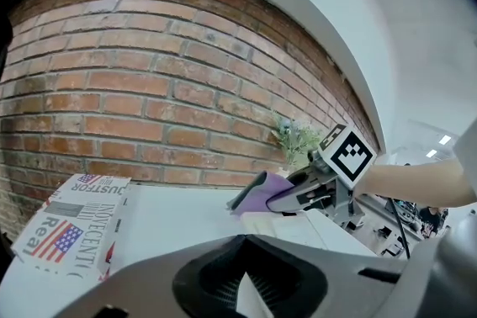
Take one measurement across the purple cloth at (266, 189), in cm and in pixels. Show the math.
True size: about 10.8 cm
Edges: (239, 214), (282, 176)
Size in the image = sqrt((282 - 239)^2 + (214 - 176)^2) = 57 px
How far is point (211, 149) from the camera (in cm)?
37.5
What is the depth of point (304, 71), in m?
0.403
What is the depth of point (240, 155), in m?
0.424
